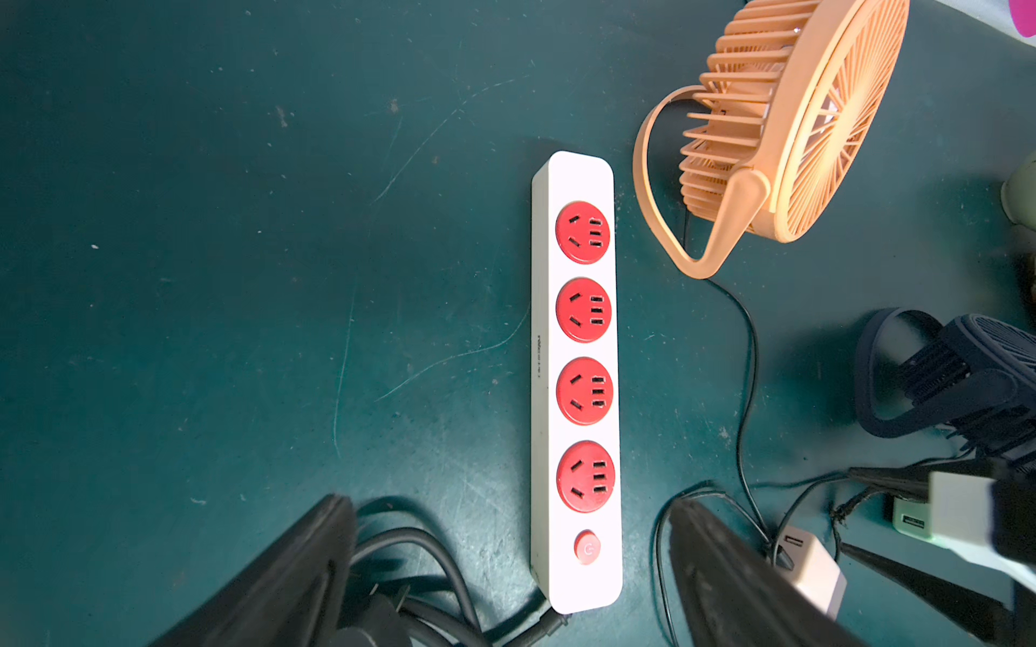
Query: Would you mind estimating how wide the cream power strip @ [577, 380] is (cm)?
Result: Around 5.0 cm, I'd say.
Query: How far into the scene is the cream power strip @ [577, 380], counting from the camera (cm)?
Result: Estimated at 20.4 cm.
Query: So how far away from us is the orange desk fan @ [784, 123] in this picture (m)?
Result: Estimated at 0.174 m.
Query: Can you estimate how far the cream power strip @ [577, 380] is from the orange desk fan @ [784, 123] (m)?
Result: Looks like 0.157 m.
